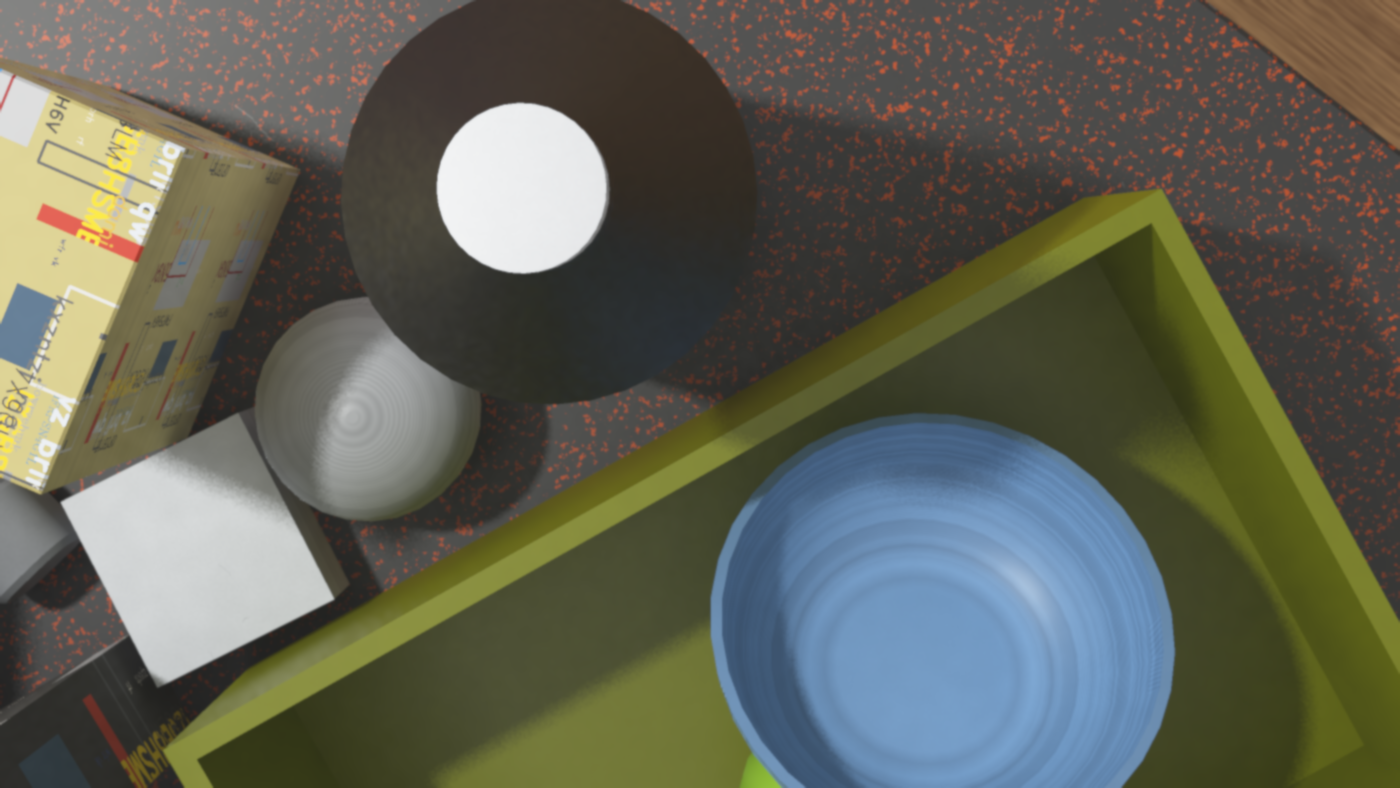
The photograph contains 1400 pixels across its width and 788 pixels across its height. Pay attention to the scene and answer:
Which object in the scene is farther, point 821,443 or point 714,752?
point 714,752

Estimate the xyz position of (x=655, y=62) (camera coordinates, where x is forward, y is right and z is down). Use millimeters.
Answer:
(474, -9, -67)

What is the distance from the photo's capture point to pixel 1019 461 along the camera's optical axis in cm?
66.7

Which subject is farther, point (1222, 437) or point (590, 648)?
point (590, 648)

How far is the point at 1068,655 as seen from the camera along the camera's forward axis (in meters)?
0.67

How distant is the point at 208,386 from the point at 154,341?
0.11 metres

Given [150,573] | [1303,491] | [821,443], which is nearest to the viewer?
[1303,491]

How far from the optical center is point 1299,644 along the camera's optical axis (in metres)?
0.73

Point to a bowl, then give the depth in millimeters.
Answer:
(940, 615), 675 millimeters

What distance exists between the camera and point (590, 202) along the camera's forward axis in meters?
0.41

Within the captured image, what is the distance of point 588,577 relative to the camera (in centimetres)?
72.8

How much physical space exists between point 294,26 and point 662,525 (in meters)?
0.19

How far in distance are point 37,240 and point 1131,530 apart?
30.4 cm

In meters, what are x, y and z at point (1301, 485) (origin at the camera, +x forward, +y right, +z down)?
(0.609, 0.157, 0.024)

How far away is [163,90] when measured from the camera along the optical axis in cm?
72.1

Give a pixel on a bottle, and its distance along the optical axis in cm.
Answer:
[549,197], 41.3 cm

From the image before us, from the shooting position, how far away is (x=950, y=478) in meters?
0.68

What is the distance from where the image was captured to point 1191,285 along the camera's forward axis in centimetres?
60.5

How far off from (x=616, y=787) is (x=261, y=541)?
0.447 feet
